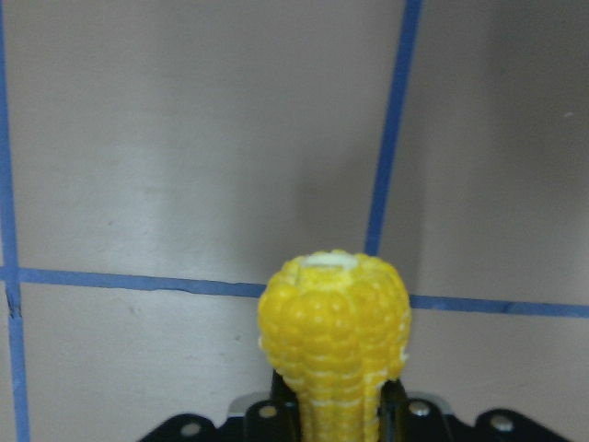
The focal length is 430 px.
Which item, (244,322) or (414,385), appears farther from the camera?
(414,385)

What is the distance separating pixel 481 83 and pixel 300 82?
0.397 ft

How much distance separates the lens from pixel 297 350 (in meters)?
0.182

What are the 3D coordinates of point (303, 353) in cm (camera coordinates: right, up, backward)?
(0.2, -5.7, -18.2)

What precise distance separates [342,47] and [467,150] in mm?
110

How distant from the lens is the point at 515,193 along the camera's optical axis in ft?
1.000

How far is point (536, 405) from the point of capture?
351mm

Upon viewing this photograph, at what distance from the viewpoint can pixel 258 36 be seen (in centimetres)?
27.0

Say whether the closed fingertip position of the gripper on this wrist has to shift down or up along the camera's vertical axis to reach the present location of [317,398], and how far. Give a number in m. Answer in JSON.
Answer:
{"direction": "down", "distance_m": 0.020}

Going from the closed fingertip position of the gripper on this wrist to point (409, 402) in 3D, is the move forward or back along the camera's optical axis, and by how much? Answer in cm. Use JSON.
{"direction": "back", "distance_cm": 1.8}

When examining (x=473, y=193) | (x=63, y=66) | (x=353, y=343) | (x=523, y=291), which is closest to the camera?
(x=353, y=343)

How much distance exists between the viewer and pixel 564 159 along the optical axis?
0.301m

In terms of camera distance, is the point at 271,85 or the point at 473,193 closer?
the point at 271,85

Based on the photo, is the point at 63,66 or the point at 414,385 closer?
the point at 63,66

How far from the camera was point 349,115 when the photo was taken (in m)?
0.285

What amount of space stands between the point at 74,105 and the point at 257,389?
0.239 metres

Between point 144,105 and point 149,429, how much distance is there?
0.803 feet

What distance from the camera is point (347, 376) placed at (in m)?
0.182

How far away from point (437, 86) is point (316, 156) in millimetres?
93

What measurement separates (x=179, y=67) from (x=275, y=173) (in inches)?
3.59

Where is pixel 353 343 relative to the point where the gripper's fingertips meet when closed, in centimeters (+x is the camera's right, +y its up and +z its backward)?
(1.1, 0.7, -1.6)

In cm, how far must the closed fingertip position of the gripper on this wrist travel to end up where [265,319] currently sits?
4.2

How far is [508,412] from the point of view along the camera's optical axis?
11.4 centimetres

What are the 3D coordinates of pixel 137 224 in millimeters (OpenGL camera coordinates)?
(-111, -3, -293)

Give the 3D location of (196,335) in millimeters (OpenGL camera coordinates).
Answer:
(-76, -86, -315)

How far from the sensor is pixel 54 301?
303 mm

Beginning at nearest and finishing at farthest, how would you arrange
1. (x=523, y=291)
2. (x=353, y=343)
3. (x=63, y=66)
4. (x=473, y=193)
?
(x=353, y=343), (x=63, y=66), (x=473, y=193), (x=523, y=291)
